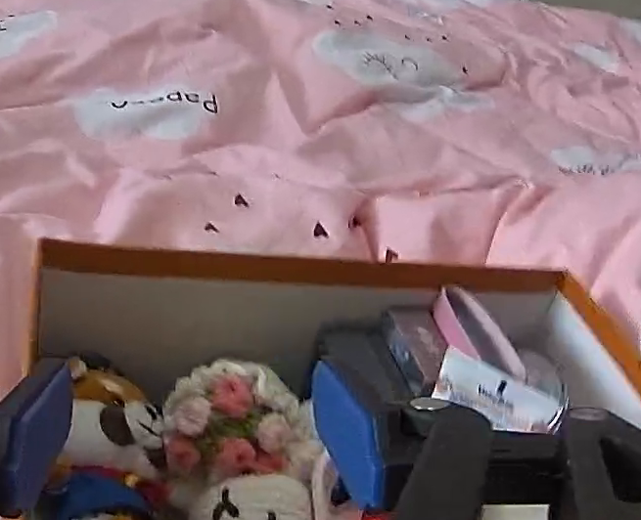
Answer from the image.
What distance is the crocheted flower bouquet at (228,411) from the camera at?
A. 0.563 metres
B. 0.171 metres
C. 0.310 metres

C

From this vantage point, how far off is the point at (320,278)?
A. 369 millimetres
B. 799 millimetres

A

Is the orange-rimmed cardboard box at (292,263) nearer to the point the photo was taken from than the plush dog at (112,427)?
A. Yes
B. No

B

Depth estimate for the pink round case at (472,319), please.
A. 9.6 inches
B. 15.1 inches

B

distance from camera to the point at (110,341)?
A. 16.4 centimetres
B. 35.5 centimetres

B

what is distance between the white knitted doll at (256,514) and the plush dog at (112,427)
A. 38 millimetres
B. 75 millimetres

B

